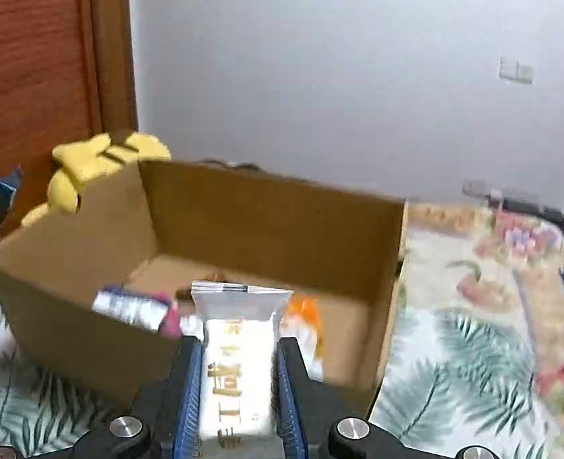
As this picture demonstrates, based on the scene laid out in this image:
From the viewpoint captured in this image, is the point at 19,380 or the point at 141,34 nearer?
the point at 19,380

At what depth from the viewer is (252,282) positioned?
1.513 feet

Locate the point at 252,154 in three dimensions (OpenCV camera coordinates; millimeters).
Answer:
(-150, -394, 2153)

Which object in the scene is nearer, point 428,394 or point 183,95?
point 428,394

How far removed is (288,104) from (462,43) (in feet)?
2.930

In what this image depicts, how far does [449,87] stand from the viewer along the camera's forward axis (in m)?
1.713

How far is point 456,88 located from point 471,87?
75mm

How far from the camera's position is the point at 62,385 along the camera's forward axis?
0.308 m

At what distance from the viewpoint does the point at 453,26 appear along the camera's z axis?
1.573 metres

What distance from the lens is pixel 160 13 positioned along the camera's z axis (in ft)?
6.216

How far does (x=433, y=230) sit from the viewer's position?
3.712ft

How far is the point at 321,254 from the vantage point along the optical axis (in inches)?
16.98

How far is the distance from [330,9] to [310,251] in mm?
1631

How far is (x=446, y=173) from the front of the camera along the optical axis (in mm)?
1912

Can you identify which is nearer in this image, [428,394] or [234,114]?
[428,394]

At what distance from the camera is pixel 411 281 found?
924 mm

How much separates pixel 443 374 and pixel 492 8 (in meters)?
1.760

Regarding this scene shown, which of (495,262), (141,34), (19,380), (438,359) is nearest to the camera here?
(19,380)

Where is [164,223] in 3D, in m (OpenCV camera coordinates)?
(-0.138, -0.008, 0.479)

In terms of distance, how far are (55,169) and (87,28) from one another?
0.424 meters

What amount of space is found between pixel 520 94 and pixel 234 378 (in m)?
1.994

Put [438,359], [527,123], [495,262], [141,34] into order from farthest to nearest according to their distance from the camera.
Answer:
[141,34]
[527,123]
[495,262]
[438,359]

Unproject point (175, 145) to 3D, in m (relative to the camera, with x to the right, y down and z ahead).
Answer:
(-0.591, -0.477, 2.256)
